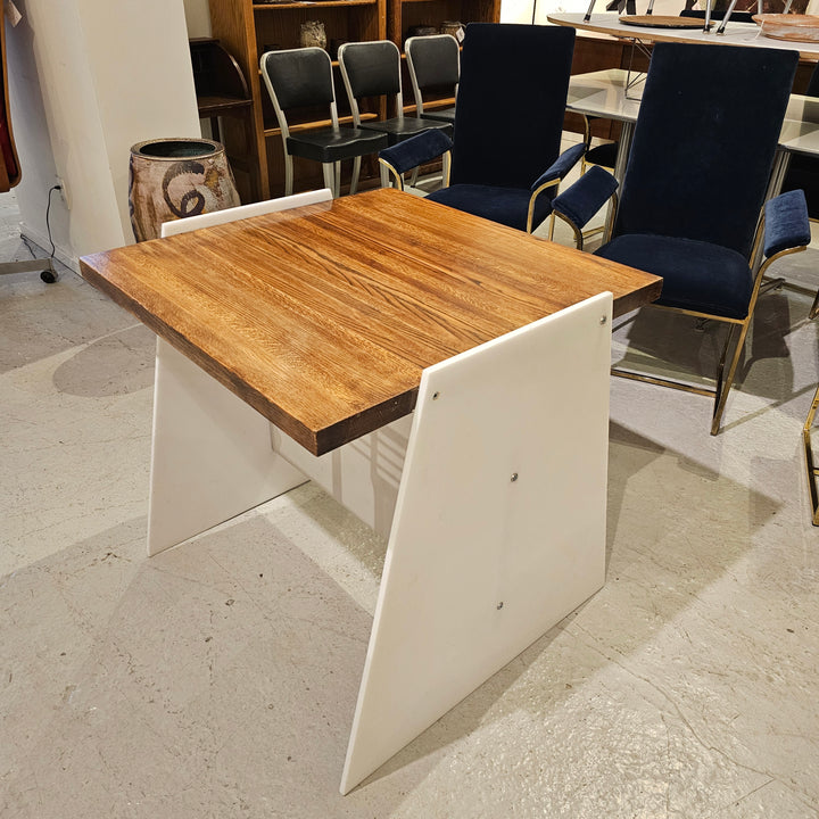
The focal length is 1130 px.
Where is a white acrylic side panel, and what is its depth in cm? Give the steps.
Location: (488, 522)
Endpoints: (345, 792), (587, 300)
Apparent span = √((587 − 345)² + (792 − 300)²) = 548 px
True span ≈ 95.0 cm
Distance from the camera = focal length × true span / apparent span = 1130 × 95.0 / 548 = 195.9 cm
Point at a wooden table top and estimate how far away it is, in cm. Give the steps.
Location: (348, 303)
Endpoints: (93, 284), (658, 284)
Apparent span = 658 − 93 = 565 px
True span ≈ 101.2 cm
Distance from the camera = focal length × true span / apparent span = 1130 × 101.2 / 565 = 202.4 cm
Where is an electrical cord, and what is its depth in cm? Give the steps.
Location: (47, 218)
Endpoints: (49, 257), (52, 185)
Apparent span = √((52 − 49)² + (257 − 185)²) = 72 px
True span ≈ 23.5 cm
Distance from the camera = focal length × true span / apparent span = 1130 × 23.5 / 72 = 368.8 cm
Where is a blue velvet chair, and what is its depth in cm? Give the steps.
Location: (704, 190)
Endpoints: (711, 47), (711, 432)
Apparent span = 432 − 47 = 385 px
True span ≈ 96.8 cm
Distance from the camera = focal length × true span / apparent span = 1130 × 96.8 / 385 = 284.1 cm
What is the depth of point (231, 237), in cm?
224.5
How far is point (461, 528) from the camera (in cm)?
192.7
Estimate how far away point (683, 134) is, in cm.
289.2
